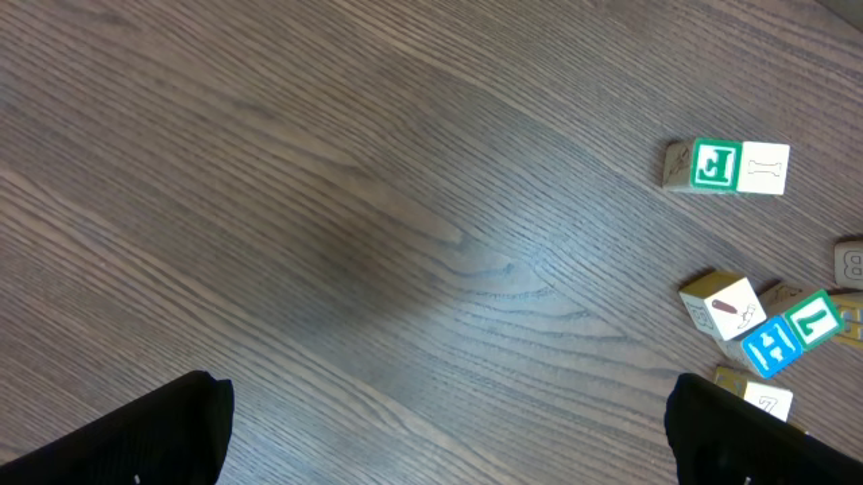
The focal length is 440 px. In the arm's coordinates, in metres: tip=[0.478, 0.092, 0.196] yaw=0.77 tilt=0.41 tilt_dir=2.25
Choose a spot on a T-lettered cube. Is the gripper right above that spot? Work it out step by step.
T-lettered cube: pixel (720, 298)
Where the gripper would land: (420, 280)
Gap right in the picture ≈ 0.186 m
Gap up in the picture ≈ -0.005 m
Picture right, in the arm's axes = (cos(yaw), sin(yaw)) = (cos(0.77), sin(0.77)) = (0.718, 0.696)
Picture up, in the arm's axes = (-sin(yaw), cos(yaw)) = (-0.696, 0.718)
Move = gap right × picture right + gap up × picture up = 0.186 × (0.718, 0.696) + (-0.005) × (-0.696, 0.718) = (0.137, 0.126) m
Target = tip + move = (0.478, 0.092) + (0.137, 0.126) = (0.615, 0.218) m
Length of the move = √(0.137² + 0.126²) = 0.186 m
Lined up (within 0.02 m)? 0.186 ≥ 0.02, so no
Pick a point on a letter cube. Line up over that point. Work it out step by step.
Letter cube: pixel (769, 349)
Where the gripper would land: (420, 280)
Gap right in the picture ≈ 0.217 m
Gap up in the picture ≈ -0.036 m
Picture right, in the arm's axes = (cos(yaw), sin(yaw)) = (cos(0.77), sin(0.77)) = (0.718, 0.696)
Picture up, in the arm's axes = (-sin(yaw), cos(yaw)) = (-0.696, 0.718)
Move = gap right × picture right + gap up × picture up = 0.217 × (0.718, 0.696) + (-0.036) × (-0.696, 0.718) = (0.181, 0.125) m
Target = tip + move = (0.478, 0.092) + (0.181, 0.125) = (0.659, 0.217) m
Length of the move = √(0.181² + 0.125²) = 0.220 m
Already lined up (within 0.02 m)? 0.220 ≥ 0.02, so no
